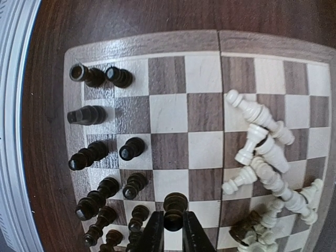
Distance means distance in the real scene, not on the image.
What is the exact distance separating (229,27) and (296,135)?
12.3 cm

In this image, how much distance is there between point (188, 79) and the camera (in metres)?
0.14

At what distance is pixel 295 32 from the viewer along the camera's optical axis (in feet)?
0.48

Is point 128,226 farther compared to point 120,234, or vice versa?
point 120,234

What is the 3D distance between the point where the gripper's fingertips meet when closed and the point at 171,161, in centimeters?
5.6

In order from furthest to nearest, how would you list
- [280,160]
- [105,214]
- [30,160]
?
[30,160]
[105,214]
[280,160]

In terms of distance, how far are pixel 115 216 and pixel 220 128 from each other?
126 mm

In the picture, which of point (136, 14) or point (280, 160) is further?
point (136, 14)

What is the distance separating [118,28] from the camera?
16.1 centimetres

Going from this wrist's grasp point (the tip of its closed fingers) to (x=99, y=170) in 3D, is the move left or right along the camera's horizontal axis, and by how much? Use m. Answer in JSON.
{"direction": "left", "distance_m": 0.065}

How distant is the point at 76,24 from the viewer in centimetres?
16.3

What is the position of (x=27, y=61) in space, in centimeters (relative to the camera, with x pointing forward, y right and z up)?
(17.1, -18.8, 8.3)

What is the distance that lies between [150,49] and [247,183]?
0.13m

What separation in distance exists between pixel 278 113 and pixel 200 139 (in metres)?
0.07

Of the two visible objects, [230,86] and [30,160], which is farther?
[30,160]

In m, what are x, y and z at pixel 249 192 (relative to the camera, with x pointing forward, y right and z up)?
(0.141, 0.070, -0.061)

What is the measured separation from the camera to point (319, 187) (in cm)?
12.7

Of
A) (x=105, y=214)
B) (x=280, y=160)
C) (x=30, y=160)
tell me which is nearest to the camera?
(x=280, y=160)

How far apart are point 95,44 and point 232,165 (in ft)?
0.52

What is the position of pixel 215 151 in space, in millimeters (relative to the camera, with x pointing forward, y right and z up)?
(140, 36, -22)

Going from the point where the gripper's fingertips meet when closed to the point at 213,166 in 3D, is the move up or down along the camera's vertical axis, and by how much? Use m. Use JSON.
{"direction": "up", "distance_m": 0.020}

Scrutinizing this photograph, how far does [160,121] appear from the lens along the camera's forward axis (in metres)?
0.14

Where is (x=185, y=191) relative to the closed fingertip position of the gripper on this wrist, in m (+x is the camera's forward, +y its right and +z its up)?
(0.052, 0.011, -0.003)

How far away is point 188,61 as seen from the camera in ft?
0.44

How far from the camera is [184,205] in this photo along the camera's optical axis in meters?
0.10

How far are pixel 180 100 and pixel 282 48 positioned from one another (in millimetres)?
106

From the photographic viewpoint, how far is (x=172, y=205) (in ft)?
0.32
